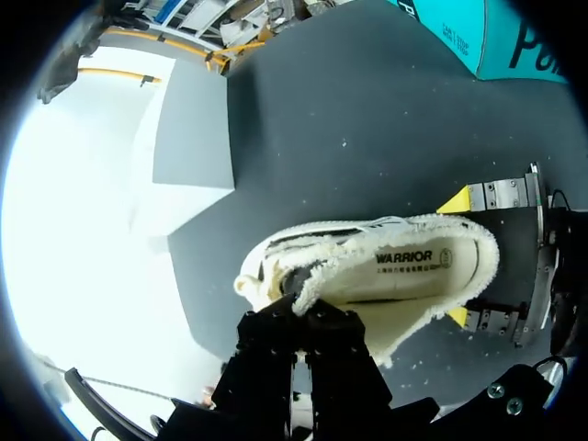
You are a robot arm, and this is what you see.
viewer distance to the surface at <331, 134>	205 mm
the surface at <228, 329> distance from lens	350 mm
depth to the surface at <190, 303>	453 mm
estimated 3D distance, the surface at <190, 303> to the surface at <228, 329>	190 mm
